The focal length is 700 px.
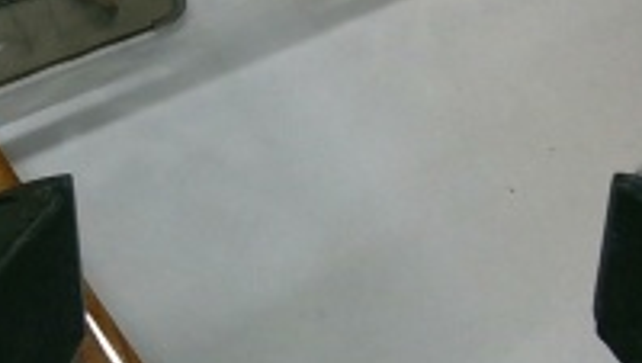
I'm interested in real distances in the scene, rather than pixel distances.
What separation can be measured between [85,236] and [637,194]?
13.1 cm

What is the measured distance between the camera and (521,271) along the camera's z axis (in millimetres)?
187

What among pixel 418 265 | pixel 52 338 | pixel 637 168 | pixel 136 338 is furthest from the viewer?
pixel 637 168

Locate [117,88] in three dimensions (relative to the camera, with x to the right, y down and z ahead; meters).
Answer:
(-0.059, -0.027, 0.199)

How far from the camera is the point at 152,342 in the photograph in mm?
163

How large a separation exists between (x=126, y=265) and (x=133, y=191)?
2.1 cm

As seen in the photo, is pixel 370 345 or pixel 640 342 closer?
pixel 640 342

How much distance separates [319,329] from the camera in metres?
0.17

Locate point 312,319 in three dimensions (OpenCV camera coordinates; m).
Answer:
(-0.002, 0.034, 0.172)

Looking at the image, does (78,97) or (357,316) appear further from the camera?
(78,97)

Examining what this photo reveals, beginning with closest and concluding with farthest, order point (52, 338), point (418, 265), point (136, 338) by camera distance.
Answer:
point (52, 338) < point (136, 338) < point (418, 265)

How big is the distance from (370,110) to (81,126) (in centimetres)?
8.3

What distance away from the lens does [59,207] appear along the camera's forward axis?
0.09m

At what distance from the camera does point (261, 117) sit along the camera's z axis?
0.20 metres

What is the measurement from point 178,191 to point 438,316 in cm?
7.5

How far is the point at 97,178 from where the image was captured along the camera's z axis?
183mm

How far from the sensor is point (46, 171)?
182 mm

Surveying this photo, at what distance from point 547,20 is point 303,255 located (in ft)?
0.41

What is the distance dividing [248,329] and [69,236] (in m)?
0.09

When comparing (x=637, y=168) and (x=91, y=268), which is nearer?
(x=91, y=268)

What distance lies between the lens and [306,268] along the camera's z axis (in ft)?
0.59

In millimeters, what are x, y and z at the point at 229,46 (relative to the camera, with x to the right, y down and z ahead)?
(-29, -42, 213)

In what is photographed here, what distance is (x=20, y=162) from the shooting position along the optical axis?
18.2 centimetres
